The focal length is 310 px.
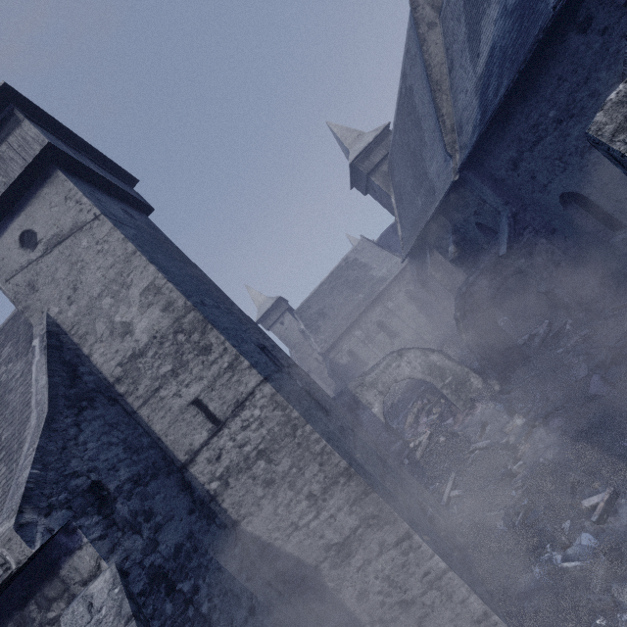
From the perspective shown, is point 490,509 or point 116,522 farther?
point 490,509

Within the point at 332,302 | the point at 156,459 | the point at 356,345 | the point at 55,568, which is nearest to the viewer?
the point at 55,568

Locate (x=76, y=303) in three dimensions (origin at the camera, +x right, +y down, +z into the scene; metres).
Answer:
(-5.41, -0.24, 7.16)

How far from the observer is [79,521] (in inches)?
171

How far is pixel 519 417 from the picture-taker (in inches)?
402

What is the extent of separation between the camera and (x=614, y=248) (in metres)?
9.82

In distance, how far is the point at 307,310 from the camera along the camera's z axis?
37438 mm

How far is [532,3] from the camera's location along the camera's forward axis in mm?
6656

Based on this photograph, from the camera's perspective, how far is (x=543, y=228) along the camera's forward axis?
1115cm

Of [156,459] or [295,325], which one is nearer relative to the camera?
[156,459]

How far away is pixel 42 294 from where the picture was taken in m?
7.30

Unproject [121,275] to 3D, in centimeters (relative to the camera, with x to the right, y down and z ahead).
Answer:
(-430, -85, 704)

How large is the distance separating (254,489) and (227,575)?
1.39 meters

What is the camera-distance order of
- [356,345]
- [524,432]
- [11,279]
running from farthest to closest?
[356,345], [524,432], [11,279]

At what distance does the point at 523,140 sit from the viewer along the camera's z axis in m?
9.17

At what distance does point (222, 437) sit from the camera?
6527 millimetres

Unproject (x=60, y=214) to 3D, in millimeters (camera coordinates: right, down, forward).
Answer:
(-5939, -2332, 7352)

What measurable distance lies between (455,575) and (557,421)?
17.9 ft

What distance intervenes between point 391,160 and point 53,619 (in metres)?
26.1

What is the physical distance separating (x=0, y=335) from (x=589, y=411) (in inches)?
613

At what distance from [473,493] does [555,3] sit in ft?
36.4

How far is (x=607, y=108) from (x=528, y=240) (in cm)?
1081

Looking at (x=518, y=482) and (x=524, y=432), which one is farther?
(x=524, y=432)
